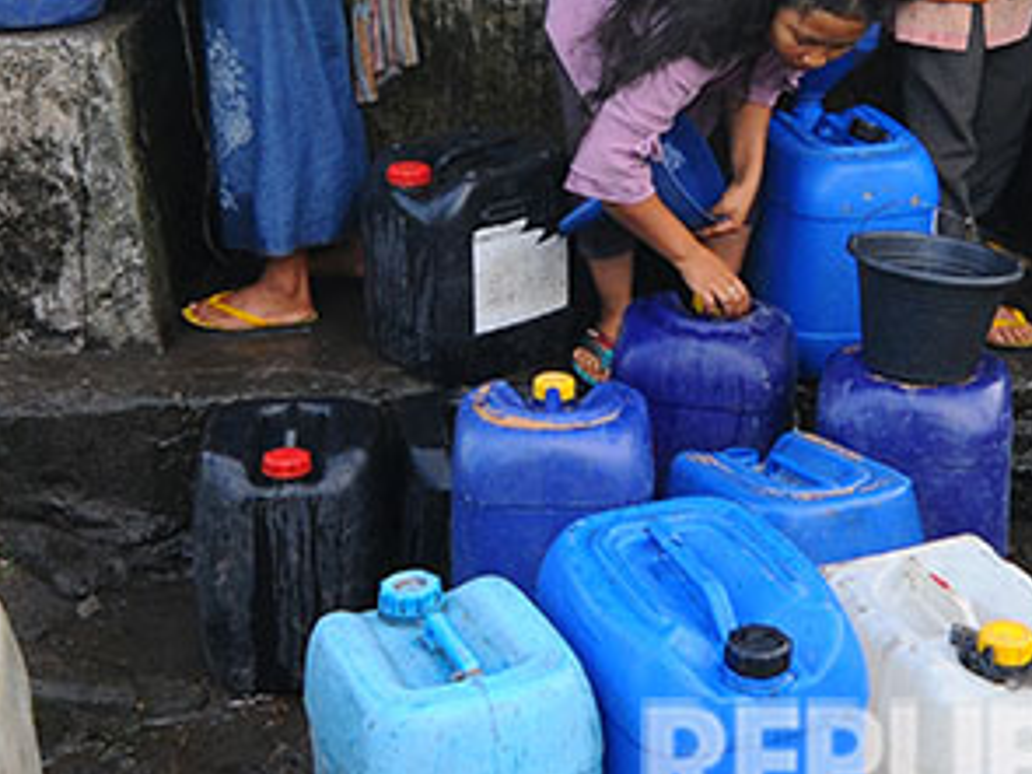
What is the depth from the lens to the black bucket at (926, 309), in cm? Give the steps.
Edges: (856, 278), (1023, 278)
Real size parallel to the image plane ≈ 29.1 cm
Apparent size = 1023 - 856 = 167 px
Focal length ≈ 1910 px
Depth = focal length × real size / apparent size = 1910 × 29.1 / 167 = 332.8 cm
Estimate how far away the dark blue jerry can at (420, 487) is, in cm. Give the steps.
Edges: (423, 393), (419, 569)
Real size parallel to the image plane ≈ 32.9 cm
Apparent size = √((423 - 419)² + (569 - 393)²) = 176 px
Depth = focal length × real size / apparent size = 1910 × 32.9 / 176 = 357.0 cm
